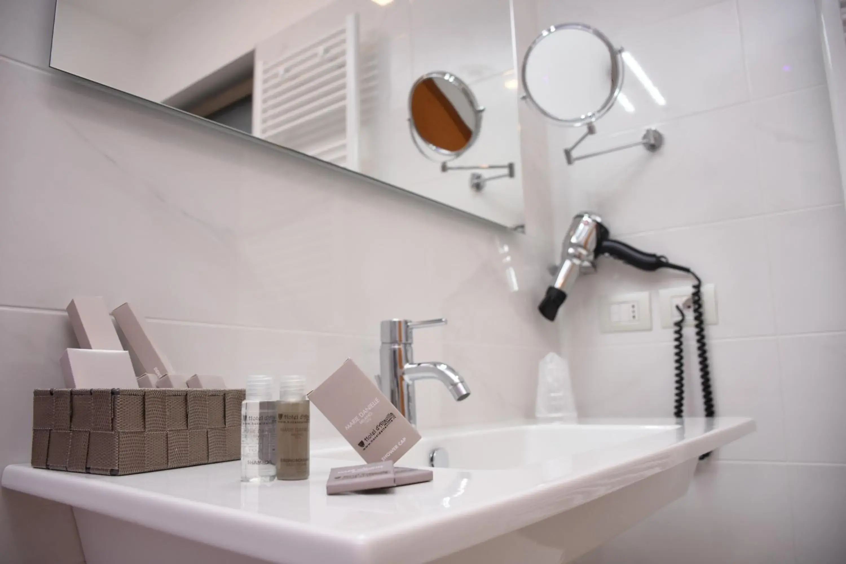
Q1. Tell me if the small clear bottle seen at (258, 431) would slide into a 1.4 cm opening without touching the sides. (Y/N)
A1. N.

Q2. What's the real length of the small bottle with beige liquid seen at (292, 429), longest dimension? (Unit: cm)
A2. 8.0 cm.

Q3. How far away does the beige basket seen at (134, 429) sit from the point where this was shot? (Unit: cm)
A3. 70.9 cm.

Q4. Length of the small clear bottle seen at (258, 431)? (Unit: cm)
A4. 8.3 cm.

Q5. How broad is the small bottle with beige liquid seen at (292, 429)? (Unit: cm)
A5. 2.5 cm.

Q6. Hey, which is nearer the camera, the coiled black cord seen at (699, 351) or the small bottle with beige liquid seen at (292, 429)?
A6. The small bottle with beige liquid.

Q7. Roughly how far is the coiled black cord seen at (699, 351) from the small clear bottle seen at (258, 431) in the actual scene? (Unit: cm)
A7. 83.4 cm.

